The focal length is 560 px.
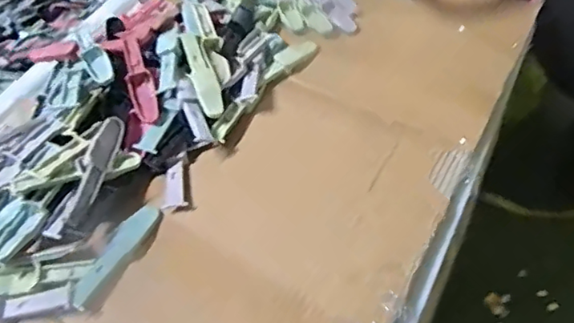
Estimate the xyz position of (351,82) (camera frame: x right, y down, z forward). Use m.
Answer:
(0.070, -0.085, 0.602)

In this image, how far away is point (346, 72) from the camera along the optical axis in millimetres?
609

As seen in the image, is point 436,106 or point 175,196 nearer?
point 175,196

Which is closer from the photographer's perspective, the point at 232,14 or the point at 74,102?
the point at 74,102

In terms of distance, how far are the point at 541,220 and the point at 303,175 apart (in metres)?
0.576

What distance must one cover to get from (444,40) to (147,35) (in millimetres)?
327

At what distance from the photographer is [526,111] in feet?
3.505

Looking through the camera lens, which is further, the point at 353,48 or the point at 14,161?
the point at 353,48

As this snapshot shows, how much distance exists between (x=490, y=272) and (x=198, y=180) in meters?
0.587

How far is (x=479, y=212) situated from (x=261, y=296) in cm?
61.3

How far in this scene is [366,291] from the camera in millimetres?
440

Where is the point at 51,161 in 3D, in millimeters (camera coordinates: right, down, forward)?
(-202, 0, 498)

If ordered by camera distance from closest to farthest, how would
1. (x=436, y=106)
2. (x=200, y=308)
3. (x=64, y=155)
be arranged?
(x=200, y=308), (x=64, y=155), (x=436, y=106)

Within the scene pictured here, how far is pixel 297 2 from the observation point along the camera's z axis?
0.670 meters

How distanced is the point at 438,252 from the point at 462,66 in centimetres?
22.7

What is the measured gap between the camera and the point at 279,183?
52.6cm

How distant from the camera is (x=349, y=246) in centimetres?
47.5

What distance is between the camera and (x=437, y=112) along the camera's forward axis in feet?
1.867

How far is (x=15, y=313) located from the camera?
0.445 m

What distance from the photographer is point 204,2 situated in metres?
0.631

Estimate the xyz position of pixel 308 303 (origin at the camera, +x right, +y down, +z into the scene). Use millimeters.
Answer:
(17, 112, 445)

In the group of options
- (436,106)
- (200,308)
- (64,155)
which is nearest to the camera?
(200,308)

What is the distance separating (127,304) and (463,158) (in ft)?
1.064
